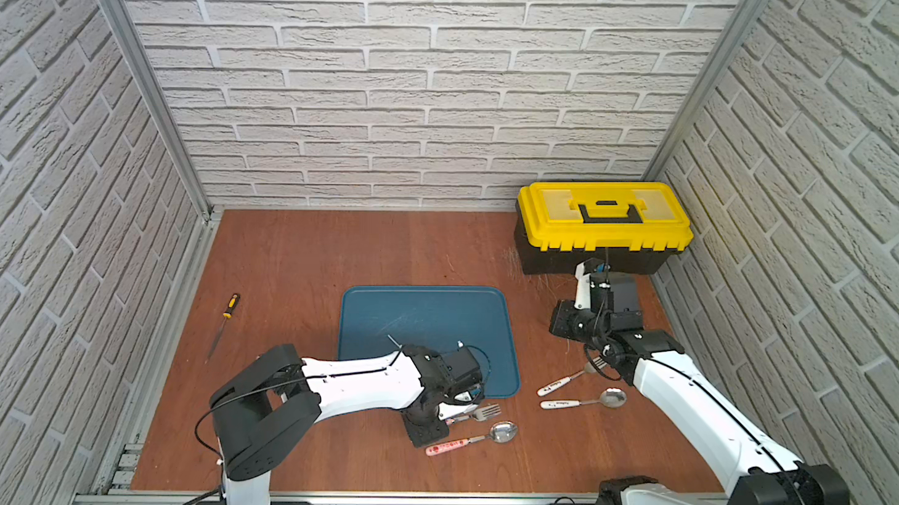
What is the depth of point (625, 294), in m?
0.651
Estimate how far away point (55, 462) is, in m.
0.732
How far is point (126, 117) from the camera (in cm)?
90.7
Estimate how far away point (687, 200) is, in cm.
103.5
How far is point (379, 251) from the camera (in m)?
1.148
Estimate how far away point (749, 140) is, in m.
0.851
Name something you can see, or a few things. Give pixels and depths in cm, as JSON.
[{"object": "white handled fork", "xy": [543, 391], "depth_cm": 90.2}, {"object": "yellow black toolbox", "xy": [560, 226], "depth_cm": 97.2}, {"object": "yellow black handled file", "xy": [232, 303], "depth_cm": 103.1}]
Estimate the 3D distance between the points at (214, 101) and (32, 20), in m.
0.373
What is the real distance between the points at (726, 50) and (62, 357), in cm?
134.7
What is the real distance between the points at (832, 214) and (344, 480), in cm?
90.6
